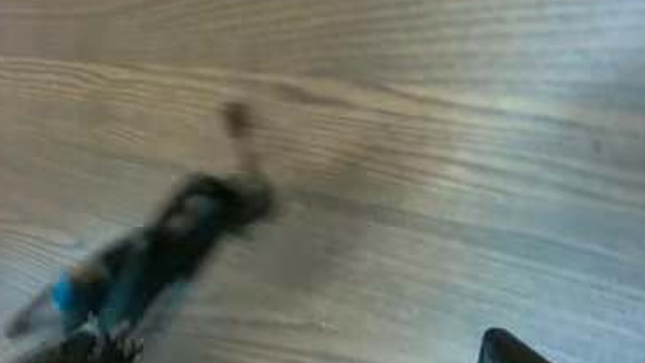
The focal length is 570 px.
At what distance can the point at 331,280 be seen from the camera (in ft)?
1.219

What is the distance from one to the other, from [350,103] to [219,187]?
0.124m

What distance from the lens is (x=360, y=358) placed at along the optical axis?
0.370m

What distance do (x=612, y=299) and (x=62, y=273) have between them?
469mm

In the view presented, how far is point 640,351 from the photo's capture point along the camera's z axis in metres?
0.281

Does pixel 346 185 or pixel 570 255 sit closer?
pixel 570 255

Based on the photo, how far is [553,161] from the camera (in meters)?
0.285

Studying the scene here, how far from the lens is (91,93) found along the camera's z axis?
1.539 ft

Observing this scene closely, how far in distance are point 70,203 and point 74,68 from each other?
0.406 feet

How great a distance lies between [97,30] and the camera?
17.81 inches

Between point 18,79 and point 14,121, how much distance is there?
0.141 ft

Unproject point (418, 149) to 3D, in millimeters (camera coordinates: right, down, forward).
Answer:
(54, -19, 322)

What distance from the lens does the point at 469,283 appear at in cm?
32.1

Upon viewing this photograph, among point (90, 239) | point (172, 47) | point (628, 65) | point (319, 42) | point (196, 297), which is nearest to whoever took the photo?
point (628, 65)

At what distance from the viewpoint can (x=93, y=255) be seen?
1.663 feet

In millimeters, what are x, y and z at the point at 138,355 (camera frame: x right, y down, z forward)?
(-160, 151, 497)

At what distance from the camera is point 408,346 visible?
0.350 metres

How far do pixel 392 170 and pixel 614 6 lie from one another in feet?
0.461

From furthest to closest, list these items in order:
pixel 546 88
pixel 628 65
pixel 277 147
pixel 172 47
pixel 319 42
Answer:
pixel 172 47 → pixel 277 147 → pixel 319 42 → pixel 546 88 → pixel 628 65

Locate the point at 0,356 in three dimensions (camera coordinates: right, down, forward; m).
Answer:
(-0.364, 0.198, 0.638)

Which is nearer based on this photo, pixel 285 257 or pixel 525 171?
pixel 525 171

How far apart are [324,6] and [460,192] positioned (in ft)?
0.448

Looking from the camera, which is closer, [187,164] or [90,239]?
[187,164]
